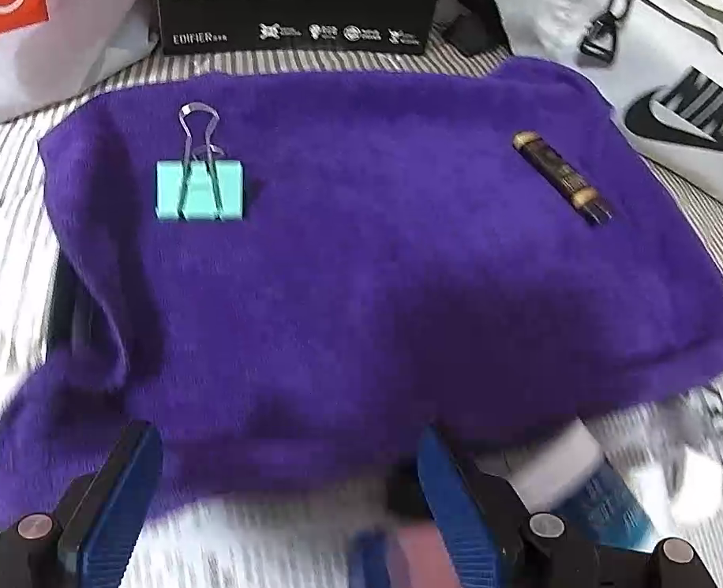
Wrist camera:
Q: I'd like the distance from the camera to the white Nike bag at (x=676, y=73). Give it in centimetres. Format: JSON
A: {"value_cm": 27.7}
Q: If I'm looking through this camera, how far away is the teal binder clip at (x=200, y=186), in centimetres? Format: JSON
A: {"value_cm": 21.8}
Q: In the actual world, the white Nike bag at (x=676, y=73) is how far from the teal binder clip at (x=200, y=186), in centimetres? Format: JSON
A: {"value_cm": 33.8}
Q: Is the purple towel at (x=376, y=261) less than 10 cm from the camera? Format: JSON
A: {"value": false}
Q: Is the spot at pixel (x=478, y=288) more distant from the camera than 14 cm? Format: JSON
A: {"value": true}
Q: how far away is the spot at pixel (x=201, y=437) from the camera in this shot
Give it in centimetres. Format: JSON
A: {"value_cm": 16.6}
